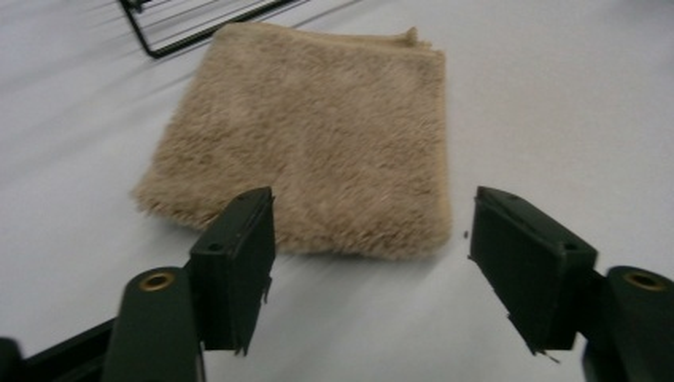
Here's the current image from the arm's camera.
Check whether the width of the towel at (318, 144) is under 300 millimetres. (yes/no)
yes

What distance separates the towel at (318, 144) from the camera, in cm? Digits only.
15.8

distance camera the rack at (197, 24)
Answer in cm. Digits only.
22.3

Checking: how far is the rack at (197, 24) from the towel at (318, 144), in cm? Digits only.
13.6

